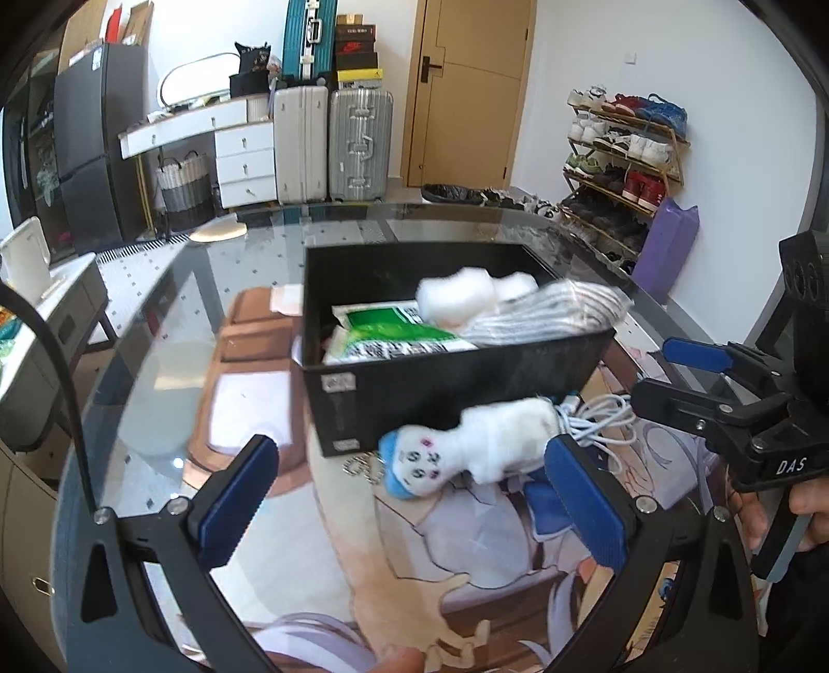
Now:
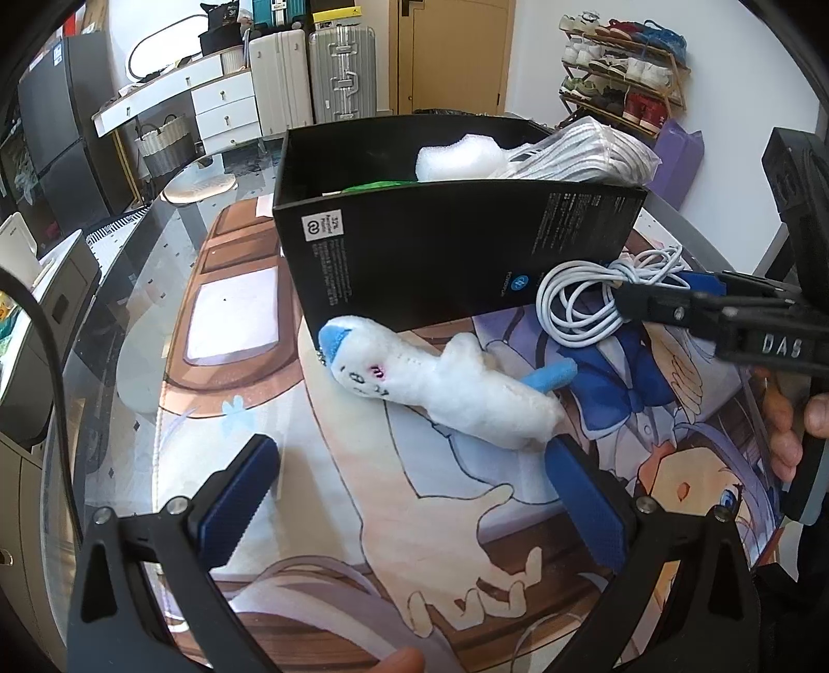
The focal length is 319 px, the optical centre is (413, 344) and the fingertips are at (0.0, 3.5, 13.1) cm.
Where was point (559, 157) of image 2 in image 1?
[538, 311]
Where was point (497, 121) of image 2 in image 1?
[493, 248]
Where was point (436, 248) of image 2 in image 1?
[426, 397]
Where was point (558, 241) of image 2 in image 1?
[529, 383]
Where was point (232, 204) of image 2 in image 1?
[248, 286]
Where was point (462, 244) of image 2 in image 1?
[447, 393]
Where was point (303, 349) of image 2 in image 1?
[311, 453]
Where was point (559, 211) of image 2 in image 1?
[531, 363]
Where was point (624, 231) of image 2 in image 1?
[594, 360]
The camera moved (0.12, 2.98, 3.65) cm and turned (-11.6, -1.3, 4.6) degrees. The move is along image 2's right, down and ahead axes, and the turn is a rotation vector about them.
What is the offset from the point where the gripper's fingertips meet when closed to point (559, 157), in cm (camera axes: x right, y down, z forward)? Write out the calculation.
Same point in image 1: (538, 311)
Lens distortion: too large to triangulate
Depth ≈ 11.1 cm
Right of the camera ≈ 6.4 cm
Down from the camera ≈ -8.2 cm
Offset = (right, down, depth) − fingertips = (6.4, -8.2, 11.1) − (0.0, 3.5, 13.1) = (6.4, -11.7, -2.0) cm
Is that point where the fingertips would close? no
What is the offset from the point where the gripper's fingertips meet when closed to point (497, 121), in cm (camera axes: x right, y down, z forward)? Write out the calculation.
Same point in image 1: (493, 248)
Lens distortion: too large to triangulate
Depth ≈ 18.0 cm
Right of the camera ≈ 6.0 cm
Down from the camera ≈ -15.8 cm
Offset = (right, down, depth) − fingertips = (6.0, -15.8, 18.0) − (0.0, 3.5, 13.1) = (6.0, -19.3, 4.9) cm
Is that point where the fingertips would close? no
